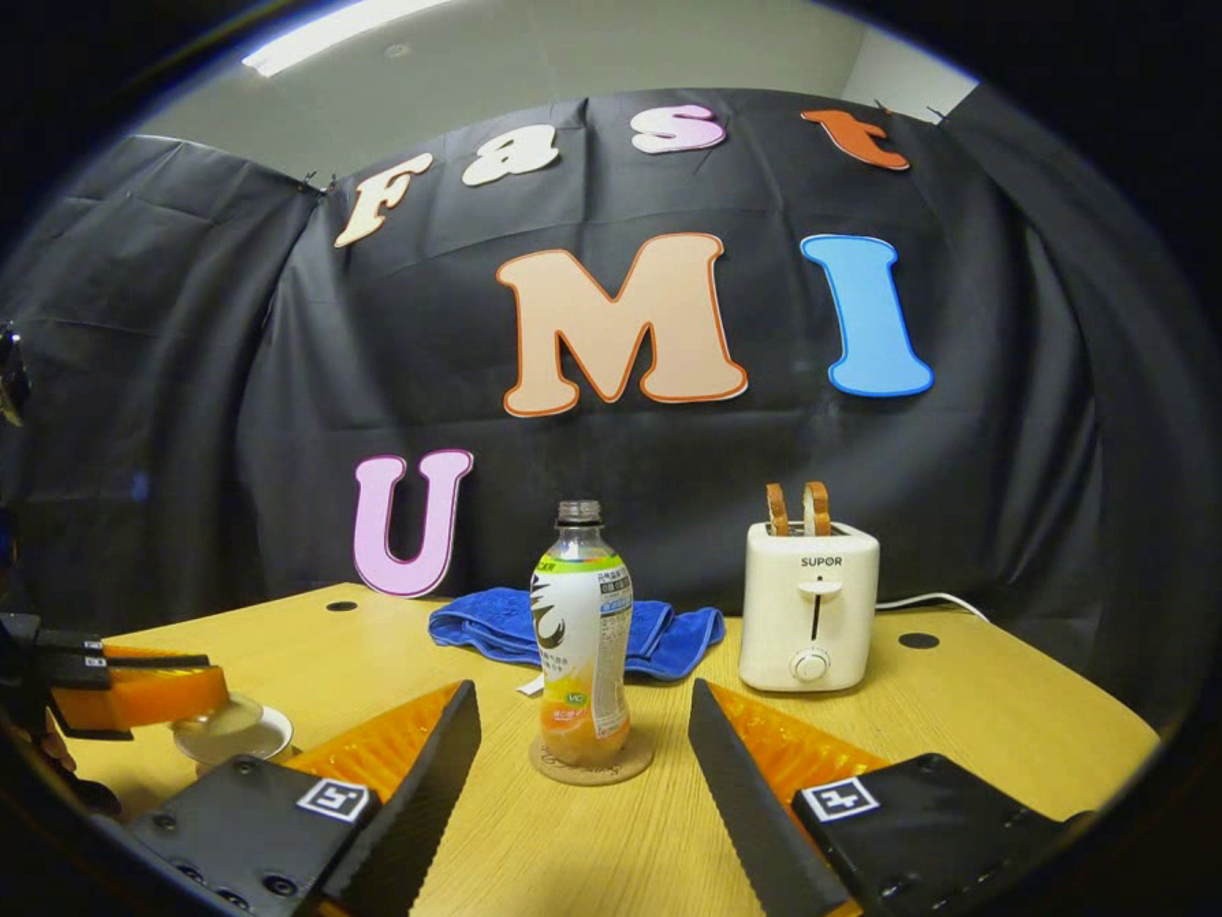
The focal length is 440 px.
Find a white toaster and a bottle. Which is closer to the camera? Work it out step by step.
White toaster: at (811, 607), depth ≈ 35.4 cm
Bottle: at (582, 642), depth ≈ 27.5 cm
Compare the depths: 27.5 < 35.4
Closer to the camera: bottle
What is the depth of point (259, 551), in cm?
84.0
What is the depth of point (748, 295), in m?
0.627
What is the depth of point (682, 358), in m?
0.665
